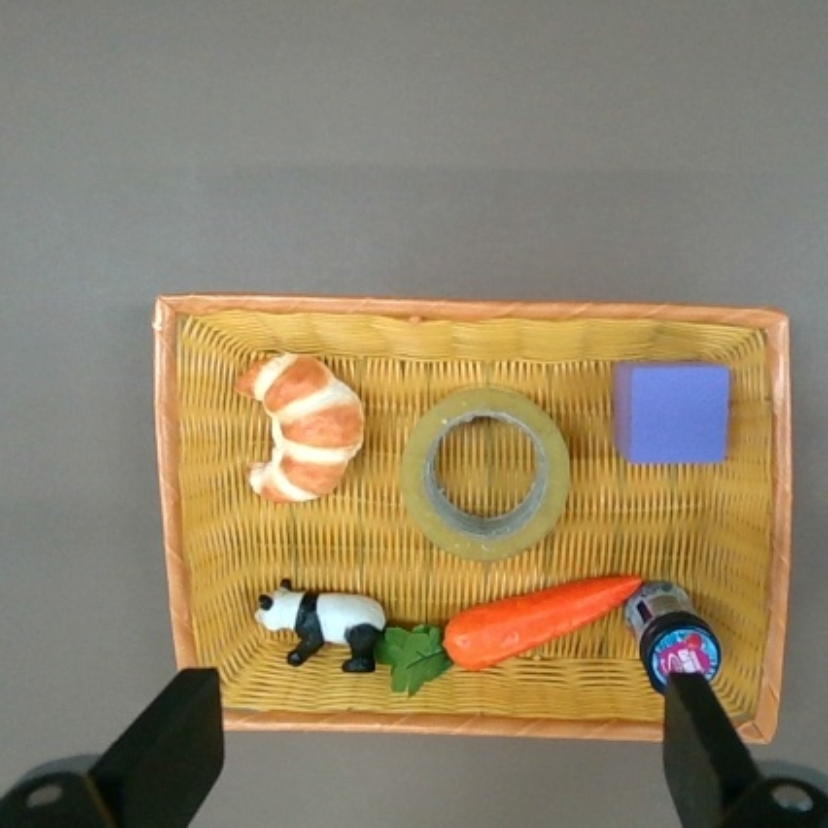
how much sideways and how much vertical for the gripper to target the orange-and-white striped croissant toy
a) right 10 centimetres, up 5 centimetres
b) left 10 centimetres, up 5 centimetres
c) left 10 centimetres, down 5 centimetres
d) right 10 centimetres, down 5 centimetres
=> b)
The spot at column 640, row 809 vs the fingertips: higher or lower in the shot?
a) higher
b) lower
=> b)
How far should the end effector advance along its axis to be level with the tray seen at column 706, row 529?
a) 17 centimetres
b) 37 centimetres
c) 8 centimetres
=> b)
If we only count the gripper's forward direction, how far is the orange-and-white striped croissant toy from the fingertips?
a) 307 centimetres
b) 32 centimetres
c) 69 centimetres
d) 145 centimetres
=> b)
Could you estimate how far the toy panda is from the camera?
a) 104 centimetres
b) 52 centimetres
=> b)
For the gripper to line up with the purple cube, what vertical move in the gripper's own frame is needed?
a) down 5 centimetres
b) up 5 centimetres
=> b)
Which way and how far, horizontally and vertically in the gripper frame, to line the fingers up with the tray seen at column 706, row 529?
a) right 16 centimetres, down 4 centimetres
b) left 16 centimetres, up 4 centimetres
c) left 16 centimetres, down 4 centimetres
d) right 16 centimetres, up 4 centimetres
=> a)
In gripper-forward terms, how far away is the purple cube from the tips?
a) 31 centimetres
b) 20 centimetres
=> a)
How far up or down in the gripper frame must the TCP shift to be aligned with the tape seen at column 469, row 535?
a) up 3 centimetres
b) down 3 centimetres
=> b)
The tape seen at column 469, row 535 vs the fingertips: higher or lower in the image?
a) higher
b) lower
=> a)
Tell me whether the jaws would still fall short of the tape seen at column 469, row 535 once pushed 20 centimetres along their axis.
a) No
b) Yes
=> b)
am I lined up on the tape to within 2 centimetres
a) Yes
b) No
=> b)
